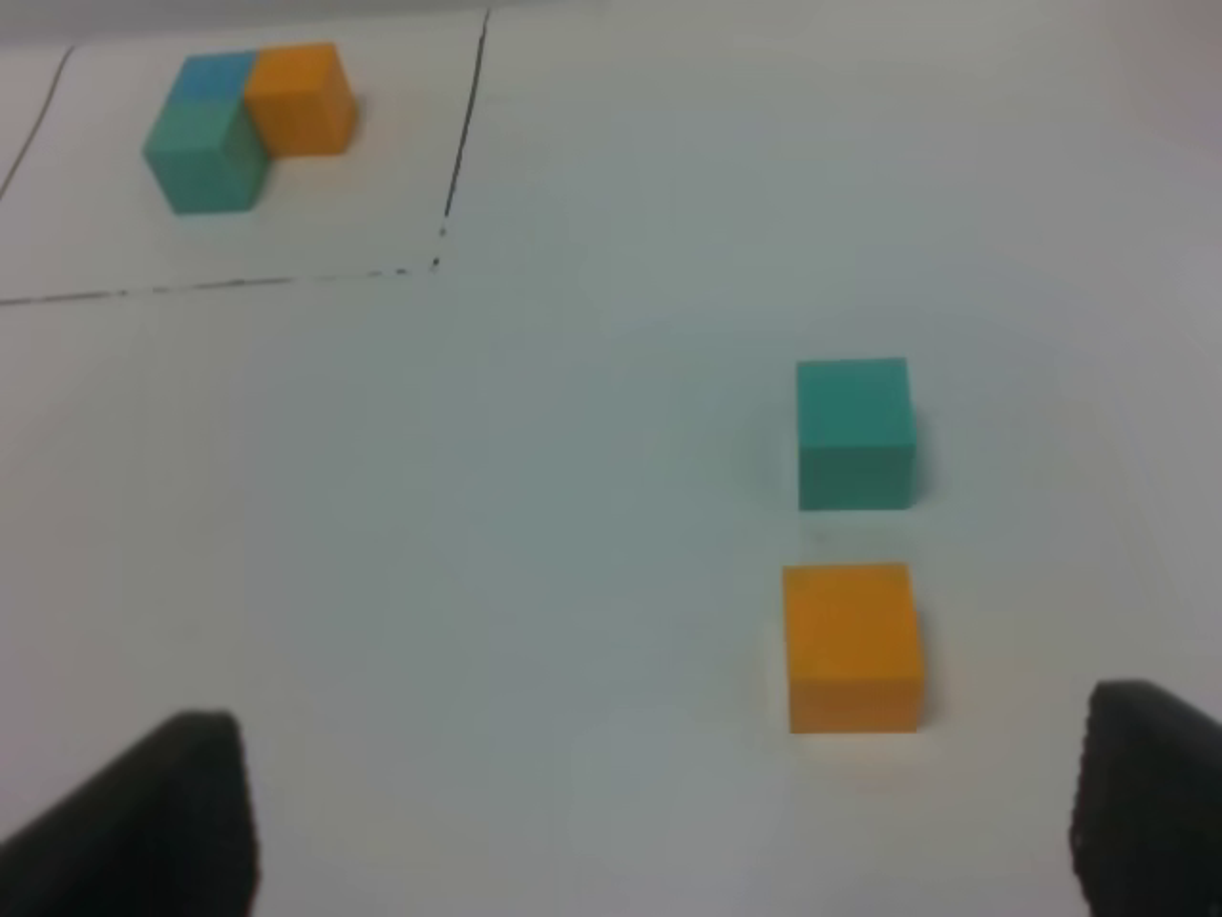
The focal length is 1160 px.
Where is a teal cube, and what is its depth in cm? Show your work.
Location: (854, 402)
Edges: (855, 360), (858, 509)
Size in the image = sqrt((858 - 855)^2 + (509 - 360)^2) = 149 px
True size: about 5.3 cm
Distance = focal length * true size / size in the image = 1160 * 5.3 / 149 = 41.3 cm
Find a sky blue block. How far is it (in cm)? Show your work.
Location: (210, 77)
Edges: (178, 76), (247, 76)
Size in the image = 247 - 178 = 69 px
True size: about 3.4 cm
Distance = focal length * true size / size in the image = 1160 * 3.4 / 69 = 57.2 cm
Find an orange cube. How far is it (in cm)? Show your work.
Location: (850, 616)
Edges: (850, 566), (858, 732)
Size in the image = sqrt((858 - 850)^2 + (732 - 566)^2) = 166 px
True size: about 5.1 cm
Distance = focal length * true size / size in the image = 1160 * 5.1 / 166 = 35.6 cm
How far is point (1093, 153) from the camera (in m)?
0.519
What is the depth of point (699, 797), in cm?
35.9
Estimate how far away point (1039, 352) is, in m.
0.453
